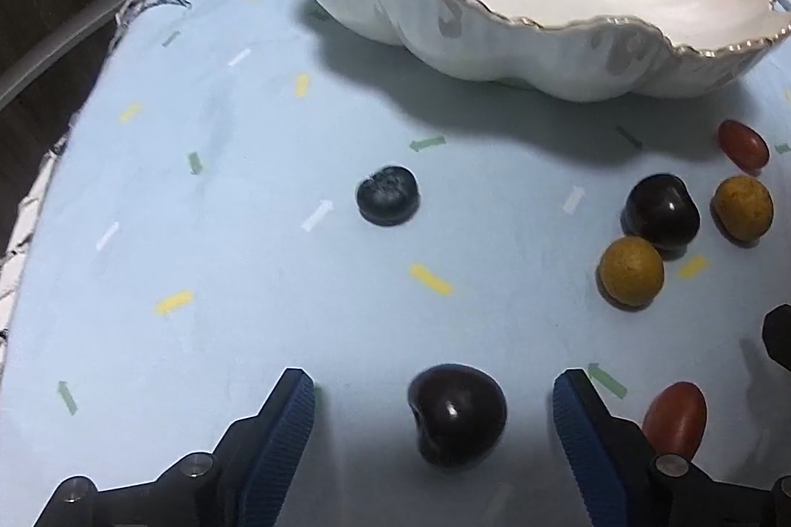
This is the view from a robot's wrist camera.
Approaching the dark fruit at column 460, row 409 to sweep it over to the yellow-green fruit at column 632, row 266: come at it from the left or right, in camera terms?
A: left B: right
A: left
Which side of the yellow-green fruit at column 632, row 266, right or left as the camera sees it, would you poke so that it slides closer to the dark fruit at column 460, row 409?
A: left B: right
B: right
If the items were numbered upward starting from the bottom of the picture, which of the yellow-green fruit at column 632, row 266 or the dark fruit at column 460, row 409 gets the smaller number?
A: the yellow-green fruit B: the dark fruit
B: the dark fruit
